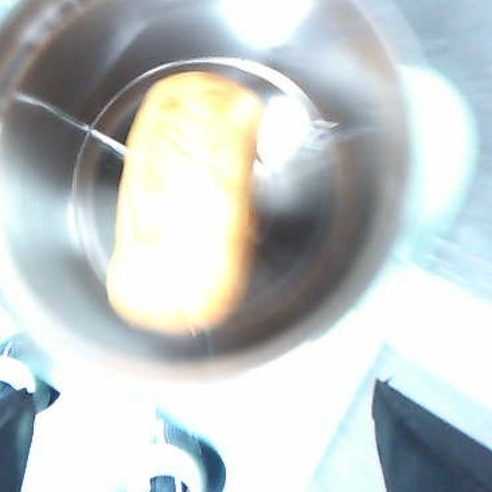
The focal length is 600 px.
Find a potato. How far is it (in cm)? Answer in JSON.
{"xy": [182, 196], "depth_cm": 20.1}
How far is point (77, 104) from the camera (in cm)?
23.3
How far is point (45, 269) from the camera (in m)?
0.232
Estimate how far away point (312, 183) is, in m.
0.226
